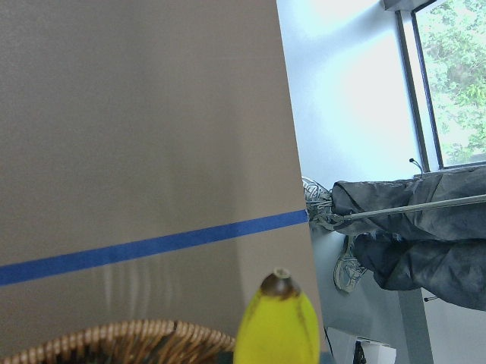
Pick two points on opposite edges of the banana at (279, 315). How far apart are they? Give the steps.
Actual span ≈ 2.7 cm
Opposite edges: (243, 315), (316, 315)
Span in pixels = 316 − 243 = 73 px
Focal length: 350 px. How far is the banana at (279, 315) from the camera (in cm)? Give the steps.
Depth = focal length × actual span ÷ span in pixels = 350 × 2.7 ÷ 73 = 12.9 cm
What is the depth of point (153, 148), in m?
0.222
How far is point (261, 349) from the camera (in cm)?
12.3
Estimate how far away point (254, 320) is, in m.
0.127
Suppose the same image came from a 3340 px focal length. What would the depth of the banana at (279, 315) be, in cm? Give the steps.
Depth = focal length × actual span ÷ span in pixels = 3340 × 2.7 ÷ 73 = 123.5 cm
